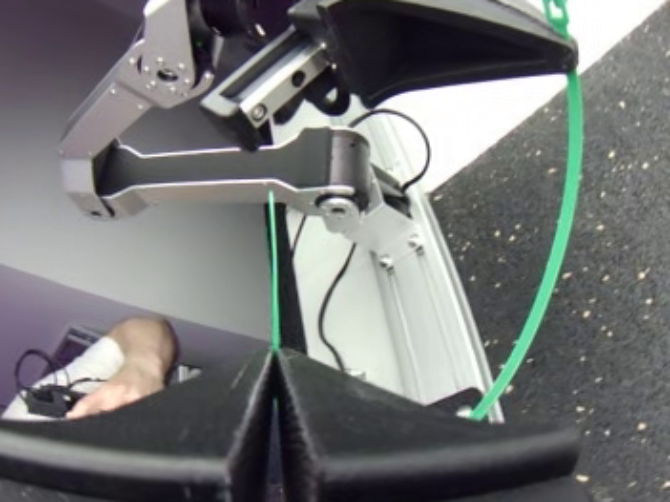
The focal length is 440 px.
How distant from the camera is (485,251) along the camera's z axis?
0.406m

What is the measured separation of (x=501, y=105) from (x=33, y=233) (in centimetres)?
126.8

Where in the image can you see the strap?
[571, 170]

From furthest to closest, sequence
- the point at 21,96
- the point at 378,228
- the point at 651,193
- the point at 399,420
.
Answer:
the point at 21,96 → the point at 378,228 → the point at 651,193 → the point at 399,420

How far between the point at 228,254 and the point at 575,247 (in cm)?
147.8

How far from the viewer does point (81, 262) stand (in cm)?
117.7

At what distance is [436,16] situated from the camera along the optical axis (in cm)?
11.9

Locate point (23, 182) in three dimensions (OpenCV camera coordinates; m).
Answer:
(-0.972, -0.218, 1.101)

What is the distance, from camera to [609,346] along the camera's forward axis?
290 millimetres

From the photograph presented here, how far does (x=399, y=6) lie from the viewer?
12.3cm

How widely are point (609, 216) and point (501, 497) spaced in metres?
0.359

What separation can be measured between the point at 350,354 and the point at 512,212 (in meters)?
0.246

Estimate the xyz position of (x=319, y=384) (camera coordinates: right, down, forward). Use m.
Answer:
(-0.002, 0.025, 0.078)

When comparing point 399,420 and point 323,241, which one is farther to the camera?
point 323,241

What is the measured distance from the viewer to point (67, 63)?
1373 millimetres

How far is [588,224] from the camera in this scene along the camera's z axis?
0.333m

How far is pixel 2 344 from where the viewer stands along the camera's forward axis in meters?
1.107
